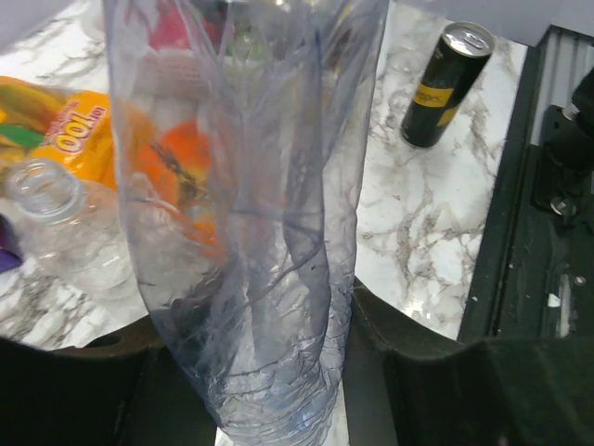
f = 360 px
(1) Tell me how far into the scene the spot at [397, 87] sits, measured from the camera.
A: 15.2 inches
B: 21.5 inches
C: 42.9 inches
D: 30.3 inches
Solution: B: 21.5 inches
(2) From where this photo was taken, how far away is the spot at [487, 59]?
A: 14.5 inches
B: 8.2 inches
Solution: A: 14.5 inches
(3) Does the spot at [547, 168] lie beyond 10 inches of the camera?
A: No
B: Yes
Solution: B: Yes
